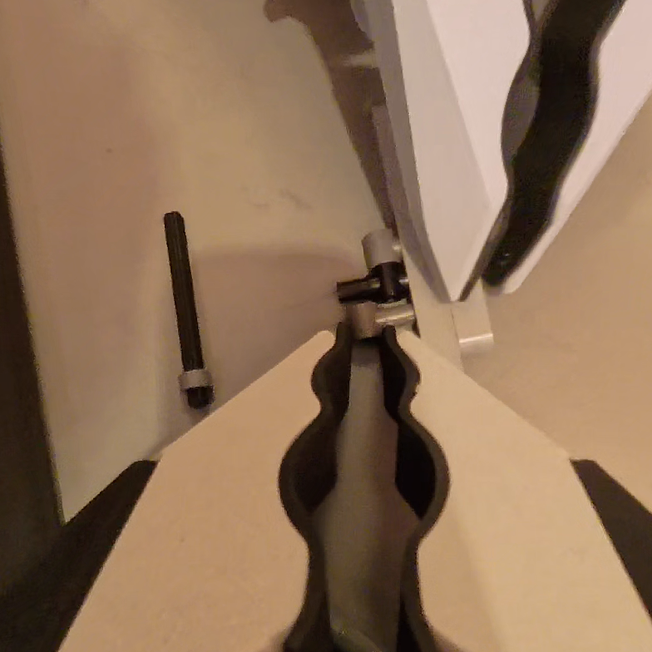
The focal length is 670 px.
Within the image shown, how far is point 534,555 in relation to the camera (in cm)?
7.6

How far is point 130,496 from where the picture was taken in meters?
0.088

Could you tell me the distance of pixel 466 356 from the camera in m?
0.154

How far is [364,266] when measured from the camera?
16.1cm

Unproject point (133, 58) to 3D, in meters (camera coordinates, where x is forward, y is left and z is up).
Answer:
(0.181, 0.047, 0.065)

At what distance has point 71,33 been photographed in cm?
18.4

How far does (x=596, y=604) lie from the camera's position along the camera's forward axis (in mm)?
69

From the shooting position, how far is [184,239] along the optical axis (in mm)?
164

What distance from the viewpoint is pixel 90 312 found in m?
0.166

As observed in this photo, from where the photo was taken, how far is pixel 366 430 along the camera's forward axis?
15.2 cm

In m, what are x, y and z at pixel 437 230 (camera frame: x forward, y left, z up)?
(0.130, -0.022, 0.017)
